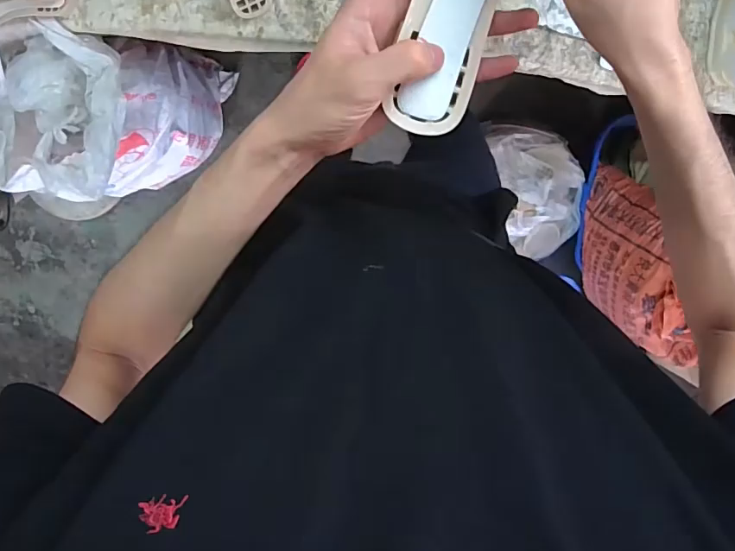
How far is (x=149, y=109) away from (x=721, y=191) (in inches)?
36.03

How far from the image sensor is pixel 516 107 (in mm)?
1406

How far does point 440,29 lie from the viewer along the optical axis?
0.276m

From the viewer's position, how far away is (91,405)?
1.009ft

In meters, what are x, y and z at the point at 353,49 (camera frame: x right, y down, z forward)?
(-0.008, -0.123, 0.273)

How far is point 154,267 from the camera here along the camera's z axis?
347 mm

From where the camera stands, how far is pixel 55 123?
0.701m

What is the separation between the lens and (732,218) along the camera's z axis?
278mm

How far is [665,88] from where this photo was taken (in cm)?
22.9

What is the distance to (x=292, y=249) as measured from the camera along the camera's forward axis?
339 millimetres

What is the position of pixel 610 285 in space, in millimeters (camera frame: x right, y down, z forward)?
(640, 42, 1311)

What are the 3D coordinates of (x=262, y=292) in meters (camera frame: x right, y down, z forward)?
(-0.061, 0.011, 0.307)

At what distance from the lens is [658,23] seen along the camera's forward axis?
20.7 centimetres
